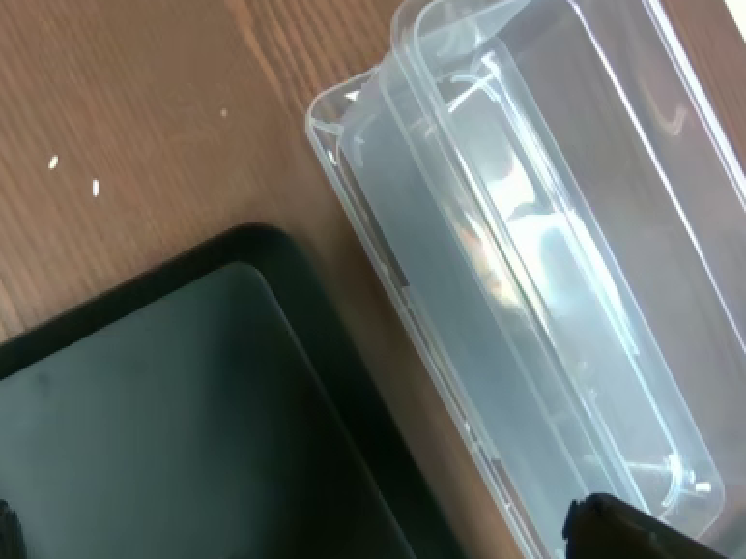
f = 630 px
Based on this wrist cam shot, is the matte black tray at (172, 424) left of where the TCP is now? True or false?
true

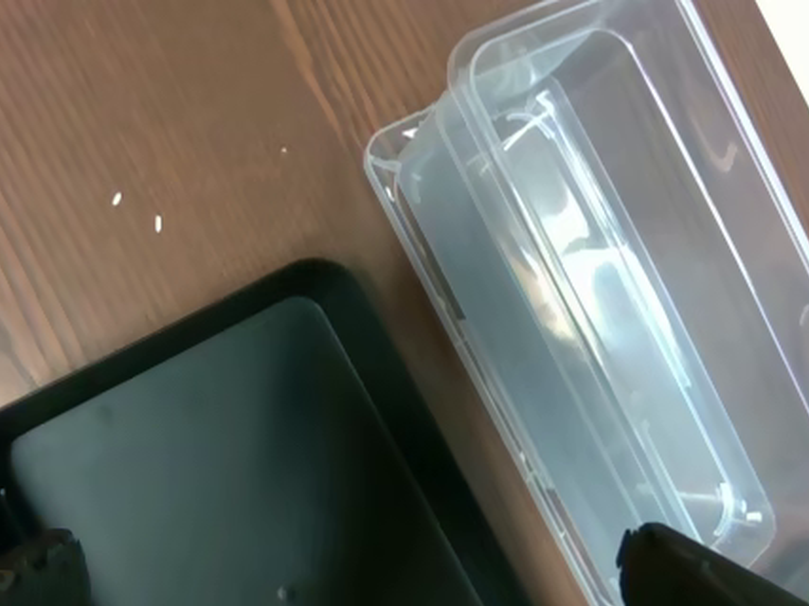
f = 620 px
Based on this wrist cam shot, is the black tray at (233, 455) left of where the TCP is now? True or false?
true

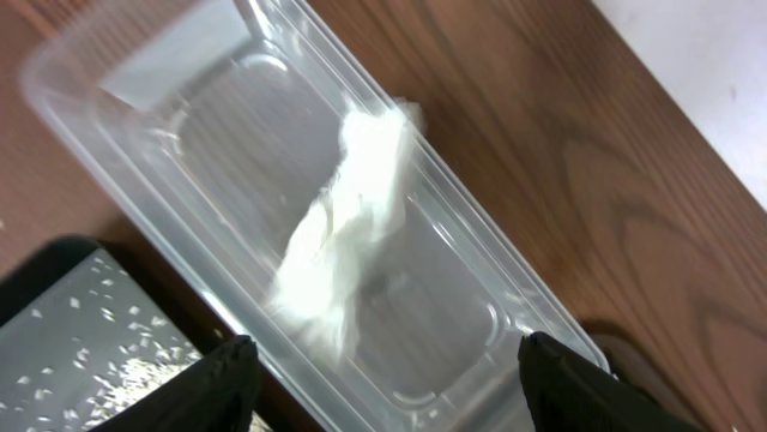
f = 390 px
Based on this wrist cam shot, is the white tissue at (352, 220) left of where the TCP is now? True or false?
true

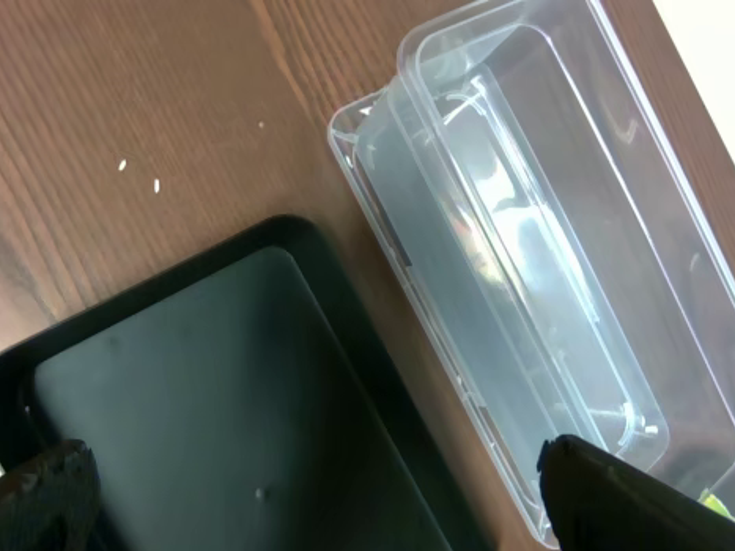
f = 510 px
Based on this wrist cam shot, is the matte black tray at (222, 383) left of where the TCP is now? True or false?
true

